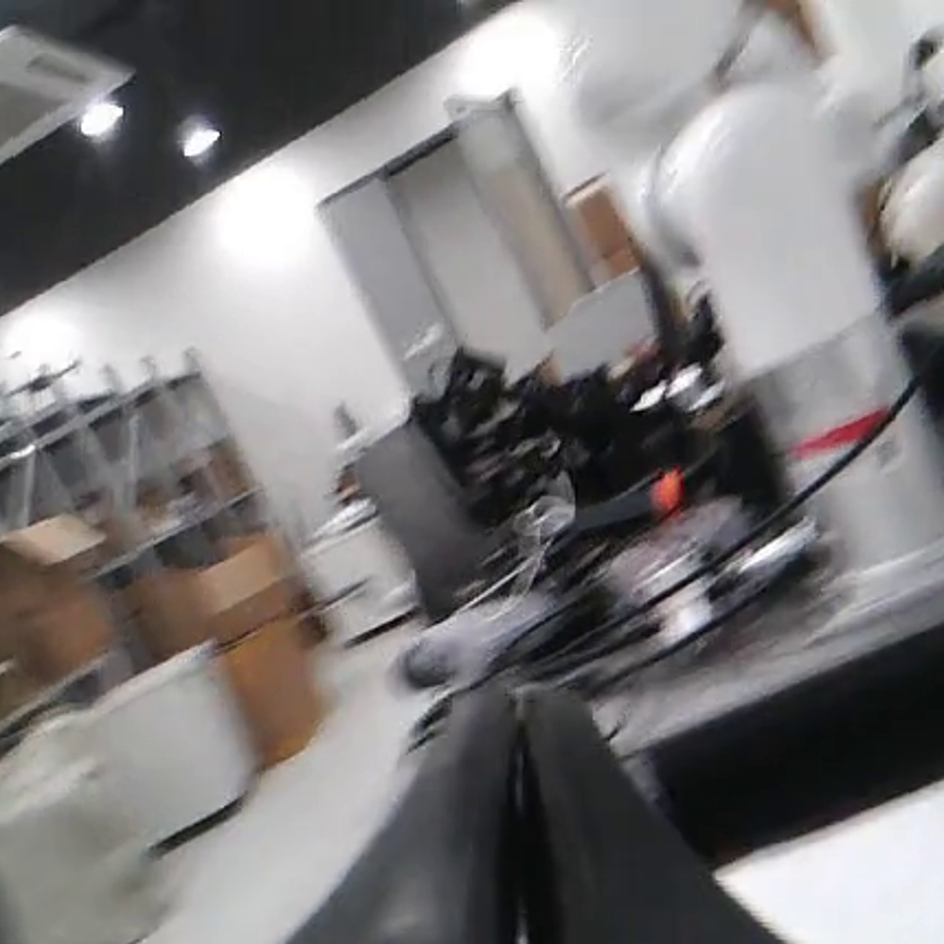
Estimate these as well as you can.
What's the actual width across the cardboard box seen at (268, 668)?
0.8 ft
how long the cardboard box seen at (268, 668) in real life
1.3 ft
i need the depth for the cardboard box seen at (268, 668)
11.0 ft
